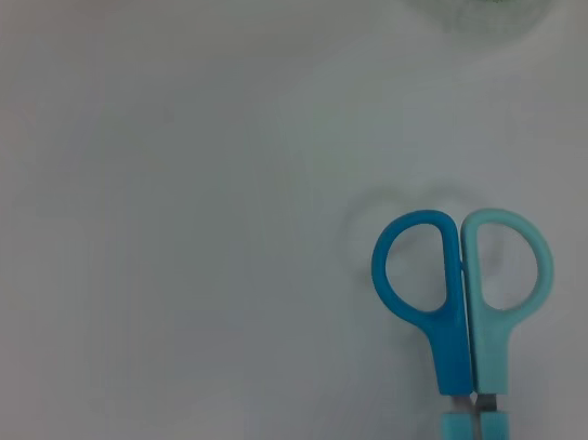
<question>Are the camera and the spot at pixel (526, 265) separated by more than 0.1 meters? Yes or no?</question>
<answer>Yes</answer>
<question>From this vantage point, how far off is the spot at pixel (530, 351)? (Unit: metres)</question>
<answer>0.205 meters</answer>
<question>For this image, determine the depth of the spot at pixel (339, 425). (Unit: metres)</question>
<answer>0.204 meters</answer>
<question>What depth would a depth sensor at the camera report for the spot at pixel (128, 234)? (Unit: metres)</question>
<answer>0.225 meters</answer>
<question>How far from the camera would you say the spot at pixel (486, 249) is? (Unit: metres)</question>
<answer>0.214 meters</answer>
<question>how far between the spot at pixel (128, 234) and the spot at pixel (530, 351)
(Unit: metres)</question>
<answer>0.137 meters</answer>
